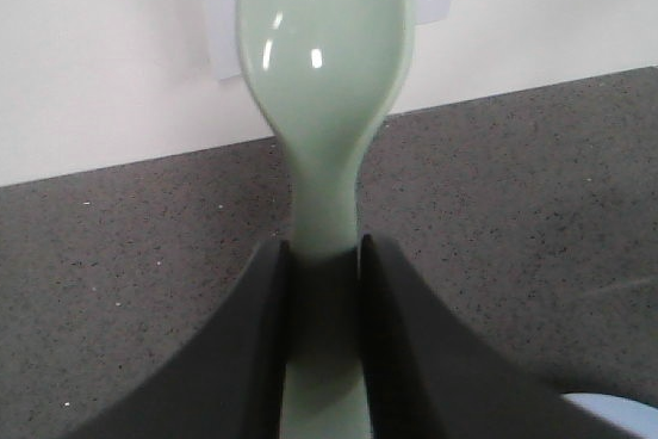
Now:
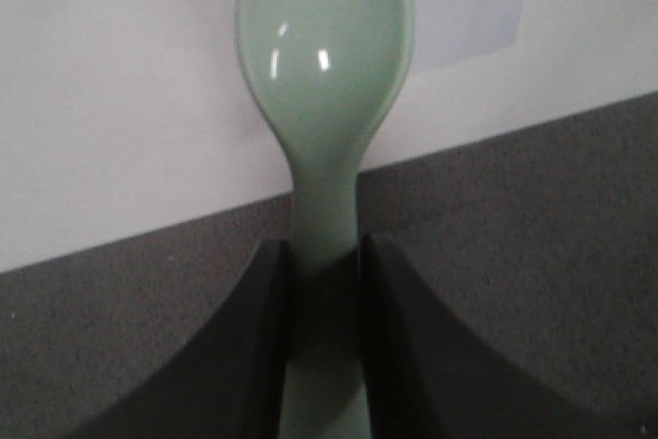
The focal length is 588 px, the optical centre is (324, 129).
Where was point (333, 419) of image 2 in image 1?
moved
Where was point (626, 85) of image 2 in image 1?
[544, 73]
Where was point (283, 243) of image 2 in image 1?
on the gripper
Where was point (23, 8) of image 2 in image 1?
out of view
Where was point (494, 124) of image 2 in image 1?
[419, 98]
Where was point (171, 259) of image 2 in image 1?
[85, 204]
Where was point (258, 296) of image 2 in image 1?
on the gripper
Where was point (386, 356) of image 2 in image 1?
on the gripper
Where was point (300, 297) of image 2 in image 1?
moved
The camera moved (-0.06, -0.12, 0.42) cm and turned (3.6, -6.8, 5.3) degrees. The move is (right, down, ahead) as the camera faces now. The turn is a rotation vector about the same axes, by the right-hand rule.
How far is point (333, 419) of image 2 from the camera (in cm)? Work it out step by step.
Match in image 1: it moved, so can't triangulate
Estimated depth: about 10.6 cm
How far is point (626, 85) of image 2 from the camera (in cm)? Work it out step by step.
Match in image 1: (544, 73)
Lens distortion: small
With the camera's turn undone = (544, 73) rotated by (-3.6, 6.8, -5.3) degrees = (621, 84)
Disparity in x = 621 - 626 = -5 px, too small to triangulate
Estimated depth: about 56.3 cm
